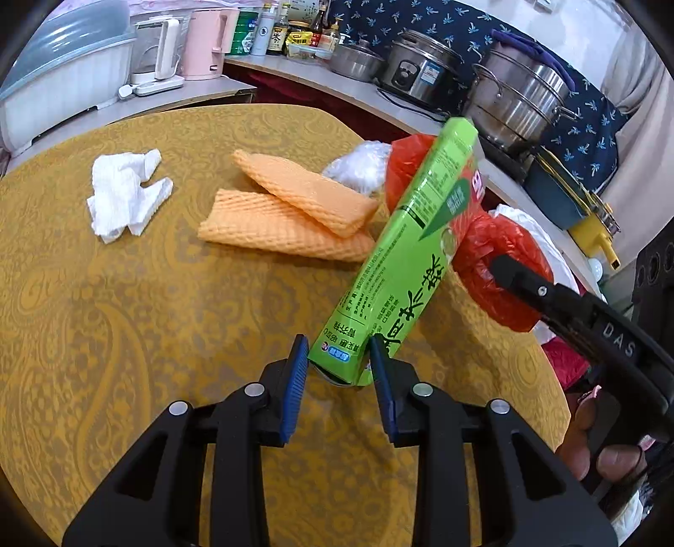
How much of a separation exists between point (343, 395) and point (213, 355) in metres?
0.083

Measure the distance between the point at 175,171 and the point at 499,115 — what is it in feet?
2.360

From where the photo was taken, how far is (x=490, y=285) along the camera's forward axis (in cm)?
14.0

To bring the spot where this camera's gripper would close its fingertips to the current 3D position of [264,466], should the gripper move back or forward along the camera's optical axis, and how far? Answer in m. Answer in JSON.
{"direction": "back", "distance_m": 0.023}

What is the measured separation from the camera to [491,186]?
1.438ft

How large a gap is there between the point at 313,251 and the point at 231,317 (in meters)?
0.074

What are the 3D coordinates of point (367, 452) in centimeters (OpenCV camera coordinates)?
(1.8, 10.8, 12.8)

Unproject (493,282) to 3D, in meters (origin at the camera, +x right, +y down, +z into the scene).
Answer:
(0.095, 0.006, 0.139)

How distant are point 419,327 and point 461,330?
0.047m

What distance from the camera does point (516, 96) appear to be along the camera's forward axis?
0.424 metres

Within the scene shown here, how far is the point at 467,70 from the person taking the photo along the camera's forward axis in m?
0.683

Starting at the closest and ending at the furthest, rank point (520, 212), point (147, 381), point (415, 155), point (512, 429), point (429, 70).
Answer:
point (512, 429)
point (147, 381)
point (415, 155)
point (520, 212)
point (429, 70)

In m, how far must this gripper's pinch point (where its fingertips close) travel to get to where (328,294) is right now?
0.062

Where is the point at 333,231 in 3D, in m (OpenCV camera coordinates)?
(-0.003, -0.031, 0.188)

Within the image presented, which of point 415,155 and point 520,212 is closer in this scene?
point 415,155

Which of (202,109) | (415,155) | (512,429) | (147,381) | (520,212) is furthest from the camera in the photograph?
(520,212)

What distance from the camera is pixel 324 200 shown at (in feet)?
0.658

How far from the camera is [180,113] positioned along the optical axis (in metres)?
0.295

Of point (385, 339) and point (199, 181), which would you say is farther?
point (199, 181)

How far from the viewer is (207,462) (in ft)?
0.319

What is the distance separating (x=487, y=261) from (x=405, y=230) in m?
0.066

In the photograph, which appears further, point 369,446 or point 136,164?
point 136,164

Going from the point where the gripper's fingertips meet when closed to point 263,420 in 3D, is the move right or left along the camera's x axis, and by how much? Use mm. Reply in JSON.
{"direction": "left", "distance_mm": 22}

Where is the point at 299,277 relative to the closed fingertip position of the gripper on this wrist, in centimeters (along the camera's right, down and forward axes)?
(-2.8, -3.2, 5.9)

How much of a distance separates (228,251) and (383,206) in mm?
177

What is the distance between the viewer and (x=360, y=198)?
0.224 metres

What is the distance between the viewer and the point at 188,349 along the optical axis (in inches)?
5.23
